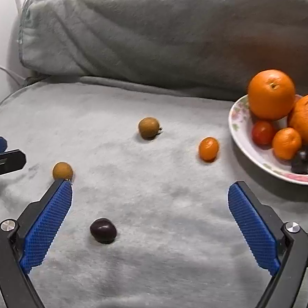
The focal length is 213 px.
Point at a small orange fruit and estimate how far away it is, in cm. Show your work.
Position in the image: (208, 148)
Opposite edges: (208, 137), (208, 163)
Size in pixels = 163 - 137 = 26 px
Physical size ≈ 3.0 cm
Depth = focal length · physical size / size in pixels = 213 · 3.0 / 26 = 24.6 cm
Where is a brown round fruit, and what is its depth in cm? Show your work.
Position in the image: (148, 128)
Opposite edges: (144, 118), (154, 138)
Size in pixels = √((154 - 144)² + (138 - 118)²) = 22 px
Physical size ≈ 2.9 cm
Depth = focal length · physical size / size in pixels = 213 · 2.9 / 22 = 28.1 cm
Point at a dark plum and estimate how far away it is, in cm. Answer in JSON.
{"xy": [103, 230], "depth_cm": 16.3}
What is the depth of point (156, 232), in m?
0.17
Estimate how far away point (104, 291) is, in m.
0.13
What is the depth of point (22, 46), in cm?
39.6
